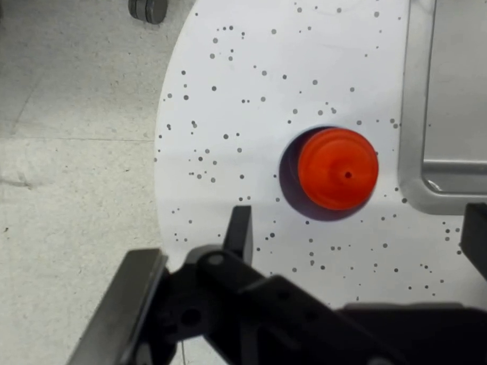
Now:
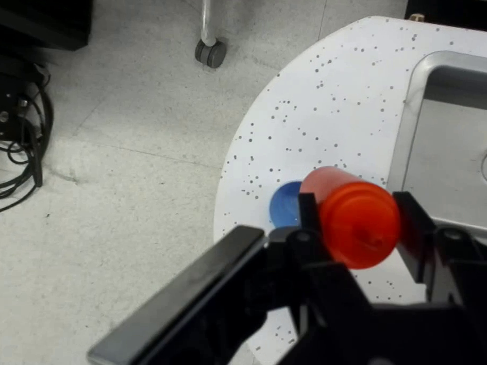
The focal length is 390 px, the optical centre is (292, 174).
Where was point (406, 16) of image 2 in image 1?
out of view
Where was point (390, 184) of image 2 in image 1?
[405, 125]
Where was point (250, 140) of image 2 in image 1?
[186, 97]
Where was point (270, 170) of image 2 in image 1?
[225, 136]
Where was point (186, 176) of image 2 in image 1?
[152, 157]
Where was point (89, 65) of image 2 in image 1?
[8, 46]
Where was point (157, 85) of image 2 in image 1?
[94, 56]
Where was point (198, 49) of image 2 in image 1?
[131, 3]
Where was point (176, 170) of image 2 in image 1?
[139, 153]
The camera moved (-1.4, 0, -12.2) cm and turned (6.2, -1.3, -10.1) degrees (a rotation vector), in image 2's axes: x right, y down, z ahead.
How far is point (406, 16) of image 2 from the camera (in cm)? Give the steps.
Match in image 1: out of view, so can't triangulate
Estimated depth: about 86.0 cm
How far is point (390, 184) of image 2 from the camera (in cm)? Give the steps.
Match in image 1: (405, 125)
Lens distortion: small
Corrected for the turn = (405, 125) rotated by (-6.2, 1.3, 10.1) degrees = (417, 188)
Shift in x = 417 - 390 = 27 px
Pixels from centre = 417 - 292 = 125 px
Depth = (focal length * move right - pixels from centre * move ahead) / shift = (390 * (-1.4) - 125 * (-12.2)) / 27 = (-546 - (-1525)) / 27 = 979 / 27 = 36.3 cm
